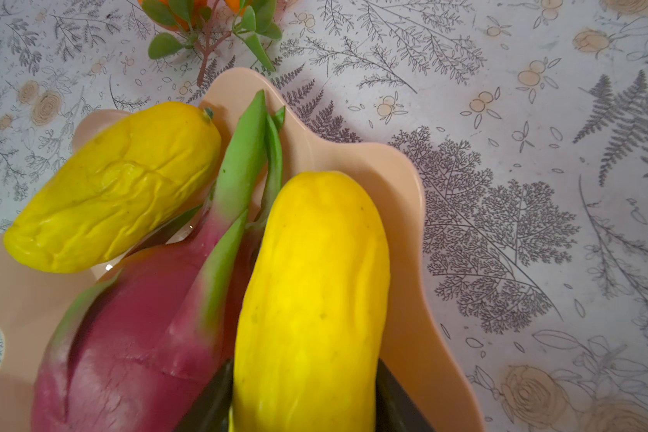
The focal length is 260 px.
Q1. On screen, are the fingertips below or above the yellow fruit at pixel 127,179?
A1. below

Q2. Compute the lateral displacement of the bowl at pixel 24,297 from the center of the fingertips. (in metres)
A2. left 0.16 m

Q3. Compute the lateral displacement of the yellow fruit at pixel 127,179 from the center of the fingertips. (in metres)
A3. left 0.08 m

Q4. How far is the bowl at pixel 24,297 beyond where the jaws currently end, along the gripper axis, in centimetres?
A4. 6 cm

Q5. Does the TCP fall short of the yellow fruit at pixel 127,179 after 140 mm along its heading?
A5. no

